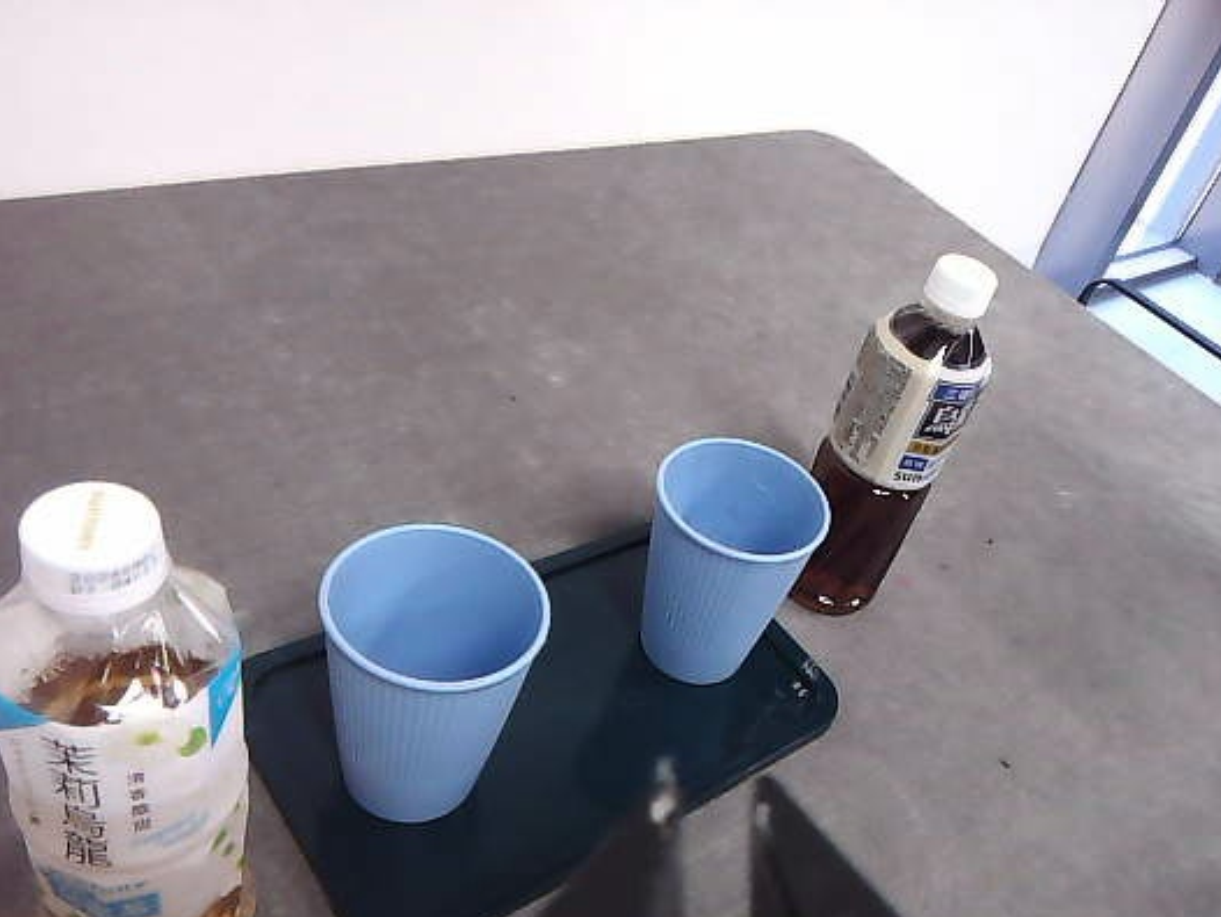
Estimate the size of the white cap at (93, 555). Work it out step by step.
Physical span: about 3.4 cm
Endpoints: (77, 483), (106, 614)
Apparent span = sqrt((106 - 77)^2 + (614 - 483)^2) = 134 px
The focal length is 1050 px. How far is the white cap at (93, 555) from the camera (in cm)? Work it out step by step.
Depth = focal length * physical span / apparent span = 1050 * 3.4 / 134 = 26.6 cm
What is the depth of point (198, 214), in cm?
72.2
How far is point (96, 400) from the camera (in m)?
0.57
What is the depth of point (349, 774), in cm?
43.6
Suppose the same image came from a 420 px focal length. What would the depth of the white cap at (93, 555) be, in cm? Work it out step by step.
Depth = focal length * physical span / apparent span = 420 * 3.4 / 134 = 10.7 cm
